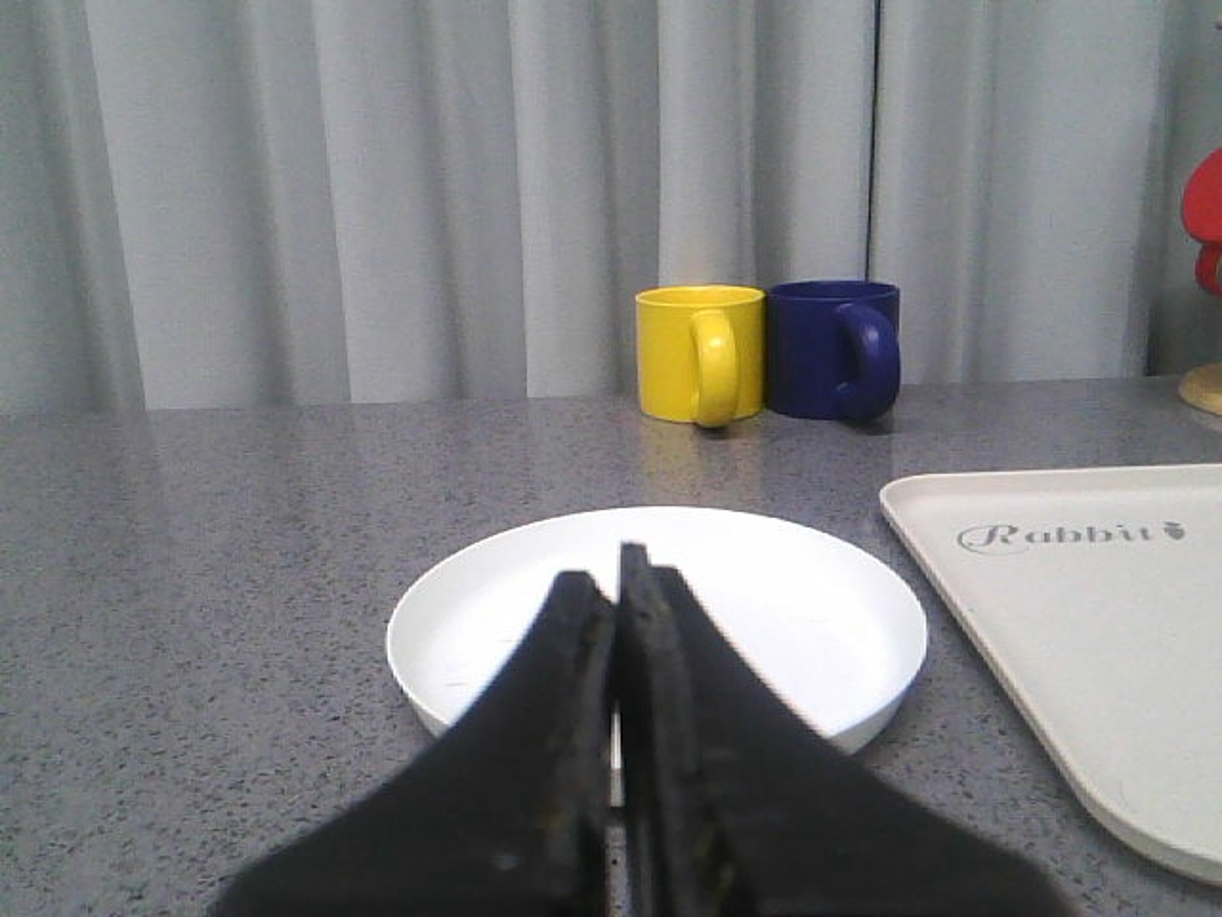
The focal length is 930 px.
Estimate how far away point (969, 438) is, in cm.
57.5
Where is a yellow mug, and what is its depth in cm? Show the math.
Position in the image: (697, 333)
Edge pixels: (638, 356), (762, 356)
Size in pixels = 762 - 638 = 124 px
Physical size: about 8.5 cm
Distance = focal length * physical size / size in pixels = 930 * 8.5 / 124 = 63.8 cm
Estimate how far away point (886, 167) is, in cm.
65.9
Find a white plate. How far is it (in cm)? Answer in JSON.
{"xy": [816, 612], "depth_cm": 35.9}
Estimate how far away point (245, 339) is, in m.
0.736
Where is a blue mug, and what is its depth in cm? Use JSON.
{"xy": [829, 329], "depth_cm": 60.5}
